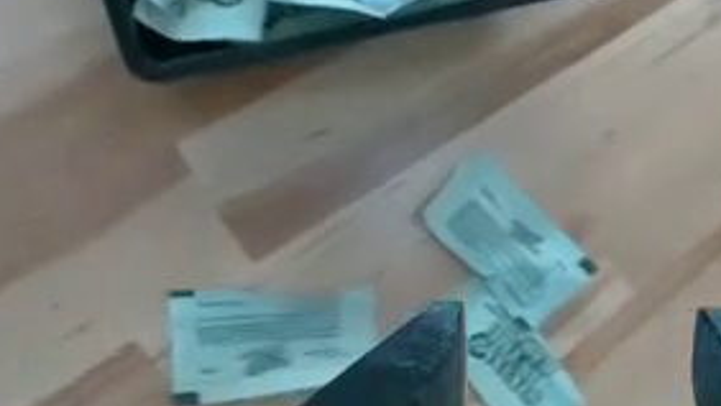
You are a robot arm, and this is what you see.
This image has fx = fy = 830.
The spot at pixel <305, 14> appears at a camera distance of 26.2 cm.
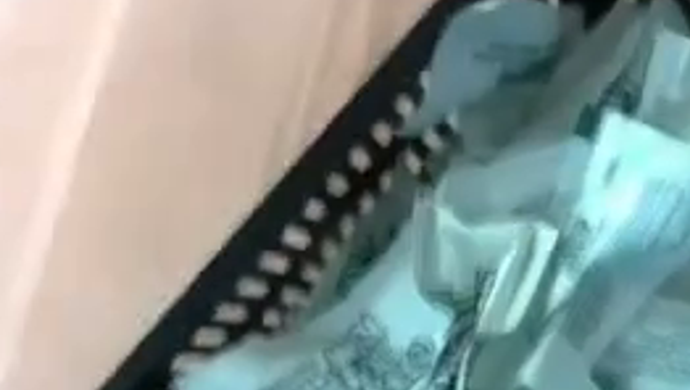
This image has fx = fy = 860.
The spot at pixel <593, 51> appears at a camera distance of 17.9 cm.
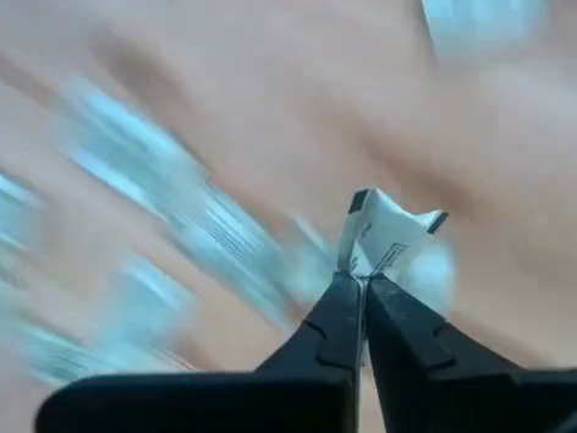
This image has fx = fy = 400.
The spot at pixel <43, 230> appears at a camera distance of 20.3 cm.
